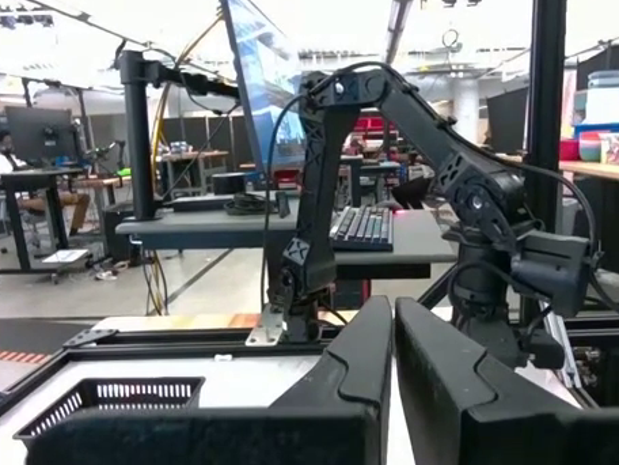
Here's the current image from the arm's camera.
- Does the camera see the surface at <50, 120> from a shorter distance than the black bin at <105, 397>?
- No
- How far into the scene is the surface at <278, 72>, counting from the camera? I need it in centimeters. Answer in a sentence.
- The surface at <278, 72> has a depth from the camera of 123.8 cm.
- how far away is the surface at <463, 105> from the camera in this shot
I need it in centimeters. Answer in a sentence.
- From the lens, the surface at <463, 105> is about 493.1 cm away.
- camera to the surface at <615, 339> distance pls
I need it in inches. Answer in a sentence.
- The camera sees the surface at <615, 339> at a depth of 24.4 in.
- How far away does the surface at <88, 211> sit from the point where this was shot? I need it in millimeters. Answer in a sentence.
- Relative to the camera, the surface at <88, 211> sits at a depth of 4995 mm.
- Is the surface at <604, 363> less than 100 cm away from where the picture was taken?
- Yes
